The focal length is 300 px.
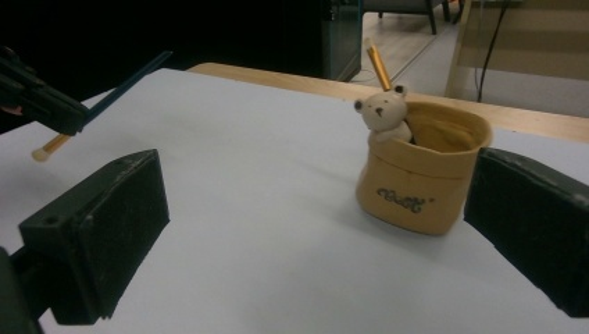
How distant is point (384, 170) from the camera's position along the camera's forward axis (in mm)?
211

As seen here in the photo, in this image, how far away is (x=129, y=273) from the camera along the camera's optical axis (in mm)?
70

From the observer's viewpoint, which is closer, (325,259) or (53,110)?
(325,259)

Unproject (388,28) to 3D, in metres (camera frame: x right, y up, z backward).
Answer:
(1.021, 1.499, -3.261)

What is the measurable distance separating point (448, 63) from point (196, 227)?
2538 mm

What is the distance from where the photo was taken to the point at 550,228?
0.064 metres

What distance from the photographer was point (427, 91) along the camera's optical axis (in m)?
1.949

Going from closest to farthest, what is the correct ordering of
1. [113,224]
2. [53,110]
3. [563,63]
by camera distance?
[113,224], [53,110], [563,63]

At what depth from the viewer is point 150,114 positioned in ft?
1.446

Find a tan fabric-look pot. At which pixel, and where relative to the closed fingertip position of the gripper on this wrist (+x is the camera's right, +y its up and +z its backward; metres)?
(420,184), offset (0.074, -0.005, -0.087)

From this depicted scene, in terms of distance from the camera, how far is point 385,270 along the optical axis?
0.207 m

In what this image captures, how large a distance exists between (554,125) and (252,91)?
40.0cm

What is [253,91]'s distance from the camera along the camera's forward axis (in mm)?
474

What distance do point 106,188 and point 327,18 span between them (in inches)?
62.39

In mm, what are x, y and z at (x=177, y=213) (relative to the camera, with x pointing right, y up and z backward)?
(-105, -42, -271)

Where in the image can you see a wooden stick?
(378, 64)

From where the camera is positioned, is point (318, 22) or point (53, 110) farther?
point (318, 22)

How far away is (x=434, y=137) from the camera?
23.9 cm

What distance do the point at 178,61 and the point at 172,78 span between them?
3.185 feet
